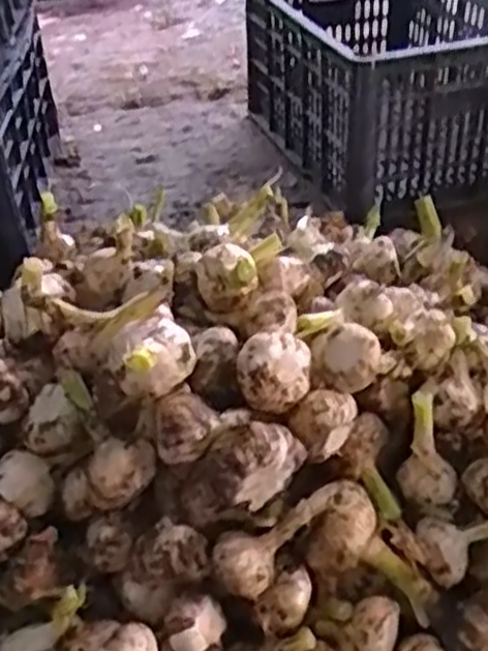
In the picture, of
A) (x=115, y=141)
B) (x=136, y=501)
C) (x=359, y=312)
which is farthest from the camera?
(x=115, y=141)

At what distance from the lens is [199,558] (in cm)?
52.0

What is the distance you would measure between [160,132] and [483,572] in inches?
38.72

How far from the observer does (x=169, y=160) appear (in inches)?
48.49

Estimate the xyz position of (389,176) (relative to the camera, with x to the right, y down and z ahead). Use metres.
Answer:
(0.188, -0.193, 1.003)

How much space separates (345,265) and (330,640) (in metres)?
0.295

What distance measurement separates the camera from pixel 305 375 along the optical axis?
0.533 metres

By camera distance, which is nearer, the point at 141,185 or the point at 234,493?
the point at 234,493

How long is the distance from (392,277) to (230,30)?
1.402 meters

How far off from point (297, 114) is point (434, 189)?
262 mm

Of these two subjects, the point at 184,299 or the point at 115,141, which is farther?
the point at 115,141

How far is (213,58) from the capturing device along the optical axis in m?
1.745

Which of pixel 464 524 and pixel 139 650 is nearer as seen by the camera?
pixel 139 650

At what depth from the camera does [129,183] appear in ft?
3.878

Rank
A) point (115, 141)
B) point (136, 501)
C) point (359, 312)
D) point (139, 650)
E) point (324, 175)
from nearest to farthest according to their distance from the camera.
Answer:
point (139, 650) < point (136, 501) < point (359, 312) < point (324, 175) < point (115, 141)

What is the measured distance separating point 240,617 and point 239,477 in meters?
0.146

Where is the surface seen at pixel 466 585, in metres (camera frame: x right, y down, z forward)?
(0.154, 0.179, 0.555)

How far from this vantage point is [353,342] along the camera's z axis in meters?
0.535

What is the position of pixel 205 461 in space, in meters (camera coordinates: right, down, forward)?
(-0.026, 0.089, 0.521)

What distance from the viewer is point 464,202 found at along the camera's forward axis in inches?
41.19

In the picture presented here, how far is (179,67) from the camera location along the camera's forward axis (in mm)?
1670

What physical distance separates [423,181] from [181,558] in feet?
2.208

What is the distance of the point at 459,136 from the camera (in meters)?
1.005
